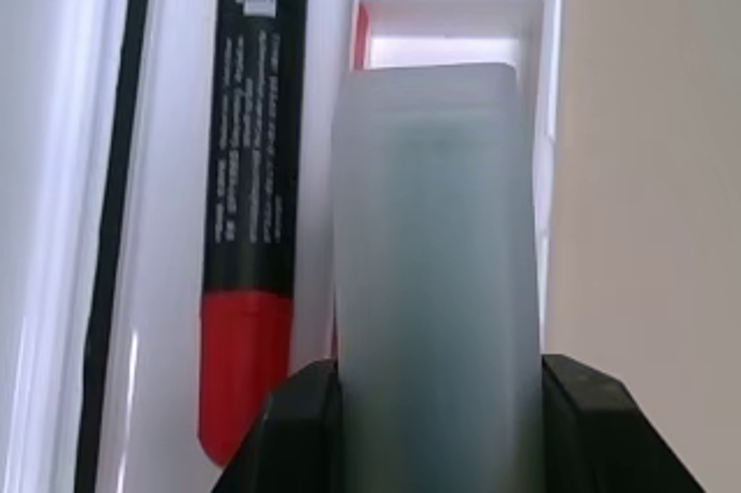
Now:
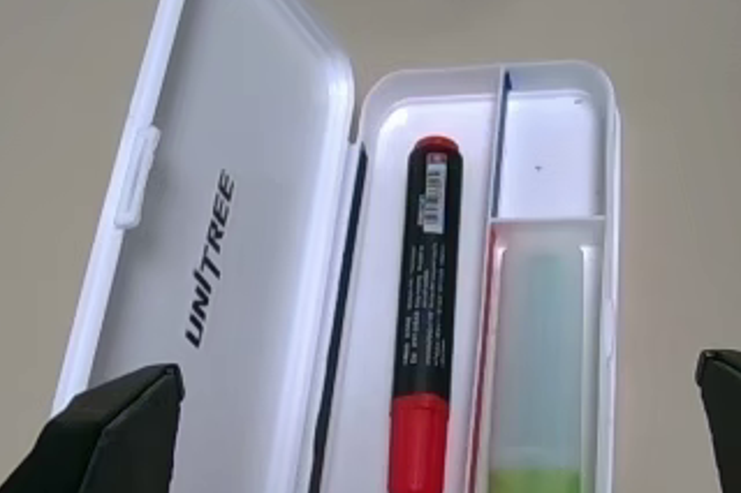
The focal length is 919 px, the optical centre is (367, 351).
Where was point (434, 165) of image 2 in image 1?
out of view
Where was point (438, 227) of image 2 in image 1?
[269, 6]
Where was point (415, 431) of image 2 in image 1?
[236, 350]
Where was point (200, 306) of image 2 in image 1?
out of view
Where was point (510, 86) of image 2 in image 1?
out of view
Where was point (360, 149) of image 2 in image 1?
out of view
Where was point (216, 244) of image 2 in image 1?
out of view
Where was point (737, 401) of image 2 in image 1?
on the gripper
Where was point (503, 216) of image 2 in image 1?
out of view
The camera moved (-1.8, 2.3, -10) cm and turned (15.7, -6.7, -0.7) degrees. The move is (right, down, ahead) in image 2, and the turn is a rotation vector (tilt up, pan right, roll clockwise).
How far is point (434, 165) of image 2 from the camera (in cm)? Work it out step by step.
Match in image 1: out of view, so can't triangulate
Depth by eye: about 30.1 cm
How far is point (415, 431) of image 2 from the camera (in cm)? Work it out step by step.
Match in image 1: (236, 350)
Lens distortion: small
With the camera's turn undone = (236, 350) rotated by (-15.7, 6.7, 0.7) degrees = (341, 606)
Disparity in y = 606 - 431 = 175 px
Pixels from centre = 606 - 351 = 255 px
Depth = (focal length * move down - pixels from centre * move ahead) / disparity = (919 * 2.3 - 255 * (-10)) / 175 = (2113.7 - (-2550)) / 175 = 4663.7 / 175 = 26.6 cm
